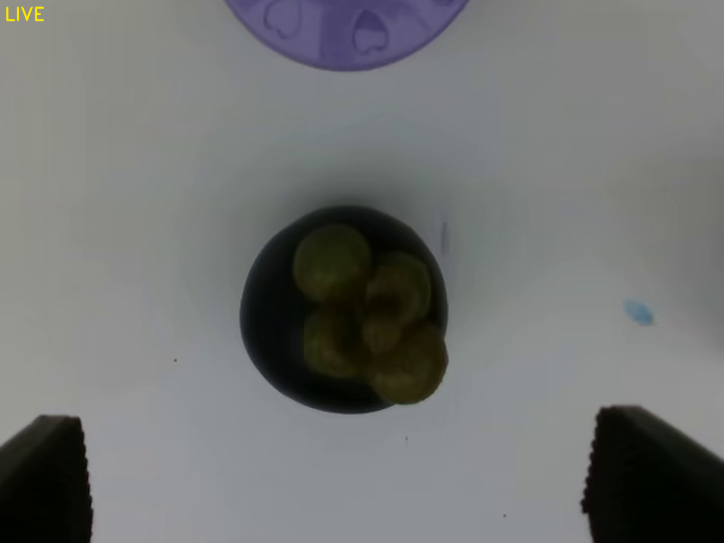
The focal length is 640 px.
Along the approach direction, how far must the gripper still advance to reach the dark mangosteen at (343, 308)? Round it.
8 cm

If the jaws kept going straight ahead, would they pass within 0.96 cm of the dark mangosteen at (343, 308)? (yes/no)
no

